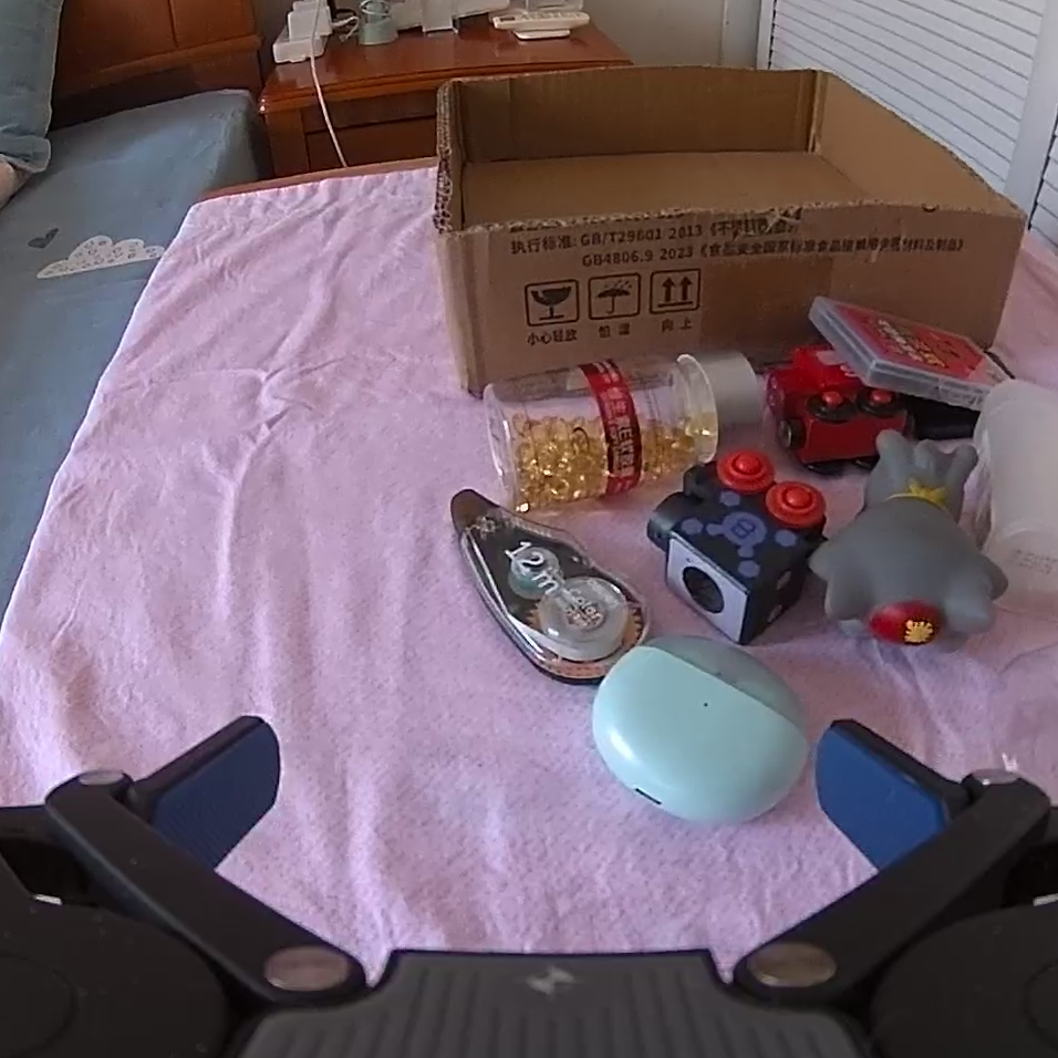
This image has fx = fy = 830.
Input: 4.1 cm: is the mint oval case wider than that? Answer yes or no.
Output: Yes.
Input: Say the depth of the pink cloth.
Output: 30.4 cm.
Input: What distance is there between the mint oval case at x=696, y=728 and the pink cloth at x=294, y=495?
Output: 17.8 cm.
